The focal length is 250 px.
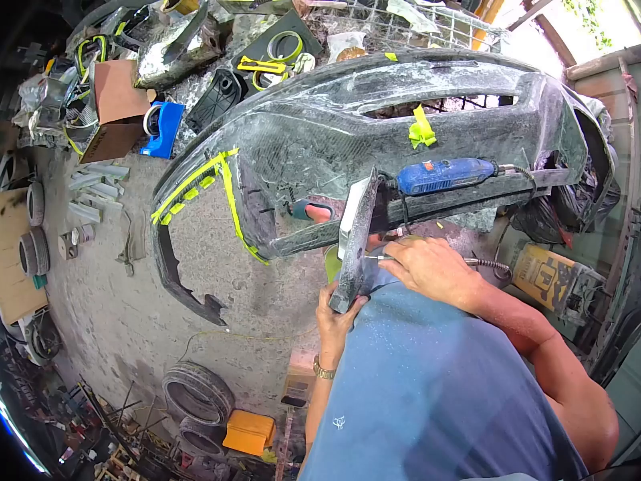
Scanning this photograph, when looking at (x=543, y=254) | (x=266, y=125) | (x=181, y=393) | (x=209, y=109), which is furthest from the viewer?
(x=181, y=393)

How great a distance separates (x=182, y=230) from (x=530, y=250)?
7.592 ft

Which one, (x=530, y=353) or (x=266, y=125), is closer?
(x=530, y=353)

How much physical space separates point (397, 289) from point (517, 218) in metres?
1.39

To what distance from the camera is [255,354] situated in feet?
5.46

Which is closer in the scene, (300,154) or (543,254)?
(300,154)

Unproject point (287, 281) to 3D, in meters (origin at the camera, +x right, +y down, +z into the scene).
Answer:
(-0.201, 0.249, 1.476)

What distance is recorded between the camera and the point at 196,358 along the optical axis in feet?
5.80

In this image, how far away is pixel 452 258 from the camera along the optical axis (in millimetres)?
288

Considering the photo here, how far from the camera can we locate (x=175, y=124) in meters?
0.55

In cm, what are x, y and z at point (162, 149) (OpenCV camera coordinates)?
(-43.9, -24.5, 54.0)

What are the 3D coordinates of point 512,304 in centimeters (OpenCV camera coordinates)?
(26.5, 9.0, 25.6)

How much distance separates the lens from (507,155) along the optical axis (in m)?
0.38

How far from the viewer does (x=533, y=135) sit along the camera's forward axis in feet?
1.08

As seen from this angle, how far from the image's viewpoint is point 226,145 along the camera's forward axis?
0.42 meters

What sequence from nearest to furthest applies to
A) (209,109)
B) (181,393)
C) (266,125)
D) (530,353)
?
1. (530,353)
2. (266,125)
3. (209,109)
4. (181,393)

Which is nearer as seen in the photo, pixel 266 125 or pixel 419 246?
pixel 419 246

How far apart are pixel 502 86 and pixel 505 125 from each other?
112 millimetres

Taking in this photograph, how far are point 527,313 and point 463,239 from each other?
1.22m

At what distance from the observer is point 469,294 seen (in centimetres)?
26.3

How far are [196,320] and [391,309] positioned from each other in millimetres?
1804

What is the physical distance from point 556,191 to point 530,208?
8.39 inches

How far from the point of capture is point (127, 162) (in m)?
1.46
